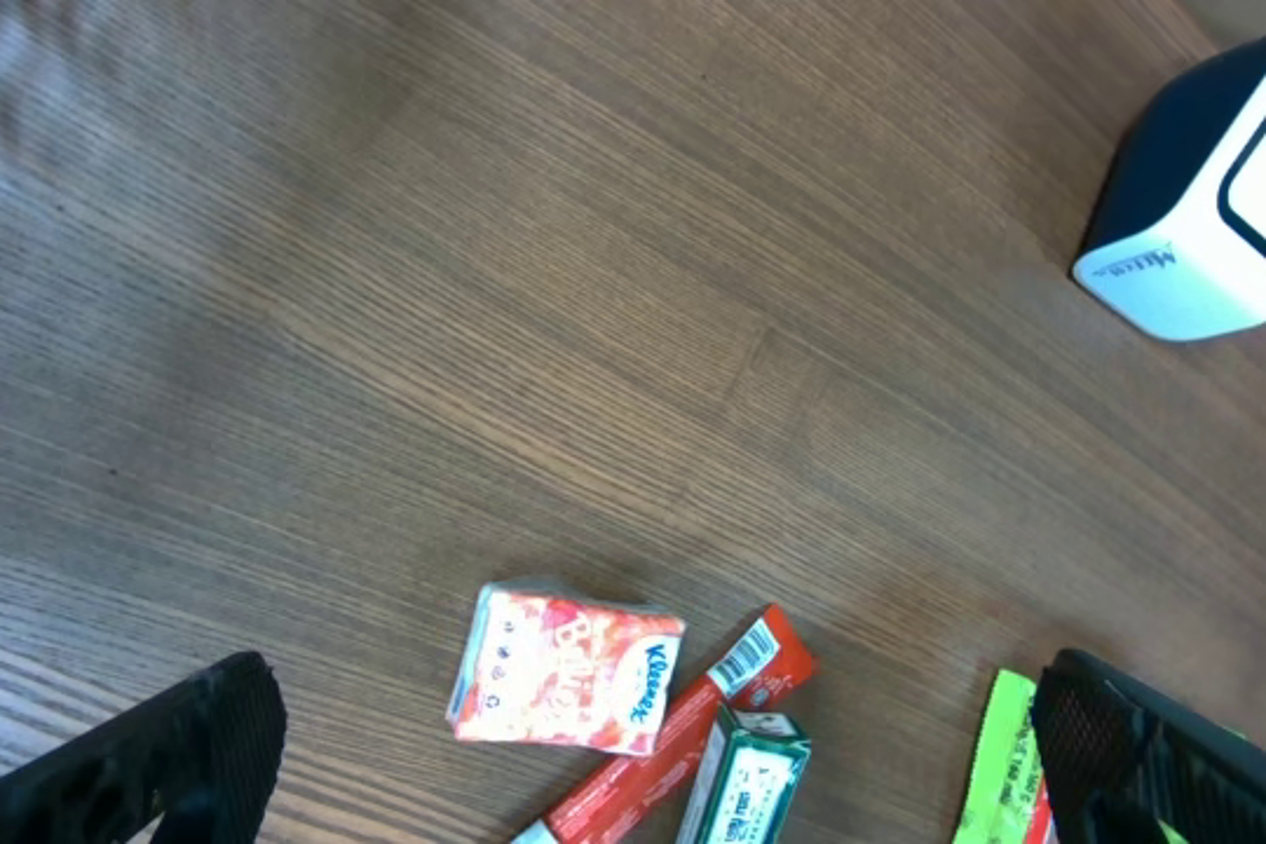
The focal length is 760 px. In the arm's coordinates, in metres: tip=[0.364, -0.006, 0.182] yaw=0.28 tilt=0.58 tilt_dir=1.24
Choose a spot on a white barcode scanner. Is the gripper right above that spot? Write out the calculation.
White barcode scanner: pixel (1262, 148)
Going straight down, the gripper lands at: (467, 519)
Error right in the image ≈ 0.321 m
Error up in the image ≈ 0.156 m
Image right, in the arm's axes = (cos(yaw), sin(yaw)) = (cos(0.28), sin(0.28)) = (0.961, 0.276)
Image up, in the arm's axes = (-sin(yaw), cos(yaw)) = (-0.276, 0.961)
Move = error right × image right + error up × image up = 0.321 × (0.961, 0.276) + 0.156 × (-0.276, 0.961) = (0.265, 0.239) m
Target = tip + move = (0.364, -0.006) + (0.265, 0.239) = (0.629, 0.233) m
Length of the move = √(0.265² + 0.239²) = 0.357 m
Lined up (within 0.02 m)? 0.357 ≥ 0.02, so no
